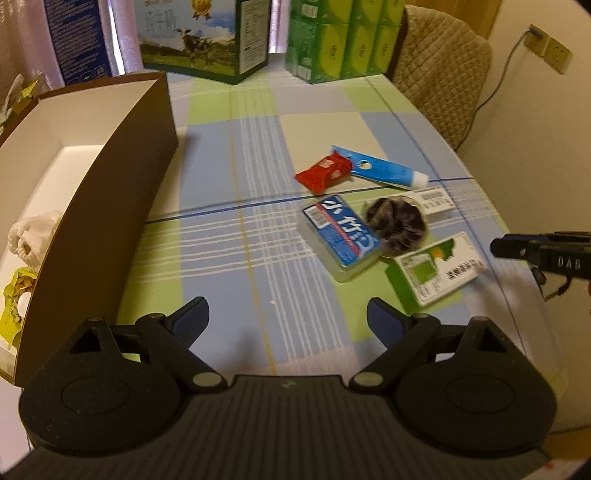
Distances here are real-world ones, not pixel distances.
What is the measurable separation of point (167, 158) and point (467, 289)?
41.1cm

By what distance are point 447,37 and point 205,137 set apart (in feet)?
2.346

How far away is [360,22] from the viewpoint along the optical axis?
40.8cm

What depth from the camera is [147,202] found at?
11.20 inches

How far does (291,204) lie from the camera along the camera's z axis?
319mm

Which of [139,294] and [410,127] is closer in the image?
[139,294]

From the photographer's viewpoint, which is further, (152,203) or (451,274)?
(152,203)

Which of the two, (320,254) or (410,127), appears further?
(410,127)

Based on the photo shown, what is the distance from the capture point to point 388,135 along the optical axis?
417mm

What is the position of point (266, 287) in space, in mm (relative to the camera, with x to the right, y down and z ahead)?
(-22, 51, 261)

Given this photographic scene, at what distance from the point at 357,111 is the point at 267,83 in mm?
178

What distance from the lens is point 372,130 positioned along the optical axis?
41.8 cm

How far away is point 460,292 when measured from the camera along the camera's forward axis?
0.889 ft

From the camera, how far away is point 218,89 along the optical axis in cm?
44.8

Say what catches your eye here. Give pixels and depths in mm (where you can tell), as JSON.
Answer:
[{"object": "white crumpled wad", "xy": [33, 233]}, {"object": "cow-print carton", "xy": [207, 37], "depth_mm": 389}, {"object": "brown box", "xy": [122, 122], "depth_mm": 201}, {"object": "yellow packet", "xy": [15, 295]}]

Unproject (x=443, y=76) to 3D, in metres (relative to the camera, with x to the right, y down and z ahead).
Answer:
(0.464, -0.473, 0.633)

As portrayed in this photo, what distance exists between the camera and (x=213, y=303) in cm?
24.6

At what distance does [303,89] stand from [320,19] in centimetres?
14.4
